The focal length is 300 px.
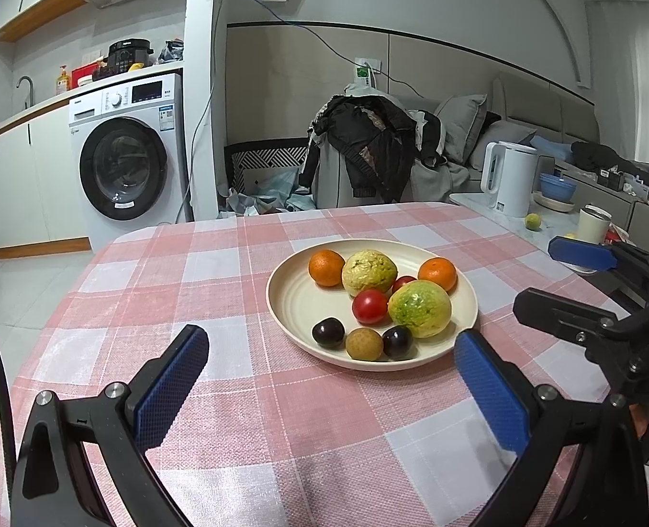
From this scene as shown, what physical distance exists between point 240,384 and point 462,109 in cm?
170.7

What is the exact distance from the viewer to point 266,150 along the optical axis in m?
1.779

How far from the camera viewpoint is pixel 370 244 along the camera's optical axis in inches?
14.15

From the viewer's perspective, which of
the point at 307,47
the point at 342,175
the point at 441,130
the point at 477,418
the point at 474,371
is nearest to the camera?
the point at 474,371

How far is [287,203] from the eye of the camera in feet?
5.673

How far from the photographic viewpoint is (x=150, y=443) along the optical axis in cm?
5.8

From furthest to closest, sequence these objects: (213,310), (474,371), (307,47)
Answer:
1. (307,47)
2. (213,310)
3. (474,371)

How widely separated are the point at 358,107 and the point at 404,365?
114.1 cm

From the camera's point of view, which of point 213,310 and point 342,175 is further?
point 342,175

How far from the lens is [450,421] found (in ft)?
0.559

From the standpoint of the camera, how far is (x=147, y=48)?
1.202m

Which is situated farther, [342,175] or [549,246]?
[342,175]

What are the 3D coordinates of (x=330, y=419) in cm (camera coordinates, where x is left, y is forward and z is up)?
(-0.4, 18.1, -10.6)

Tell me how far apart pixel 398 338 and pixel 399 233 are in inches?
10.09

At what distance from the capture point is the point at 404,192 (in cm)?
119.3

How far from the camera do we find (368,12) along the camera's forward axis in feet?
4.732

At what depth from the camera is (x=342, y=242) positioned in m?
0.357

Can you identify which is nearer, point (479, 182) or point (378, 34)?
point (479, 182)

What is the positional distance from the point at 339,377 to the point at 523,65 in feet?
9.783

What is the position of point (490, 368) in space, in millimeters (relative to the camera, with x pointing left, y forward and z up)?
(-48, 73, -32)

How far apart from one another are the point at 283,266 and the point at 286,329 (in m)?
0.085

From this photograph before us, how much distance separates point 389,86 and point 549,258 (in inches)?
71.72

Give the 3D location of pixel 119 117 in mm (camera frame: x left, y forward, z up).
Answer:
(954, 988, 646)
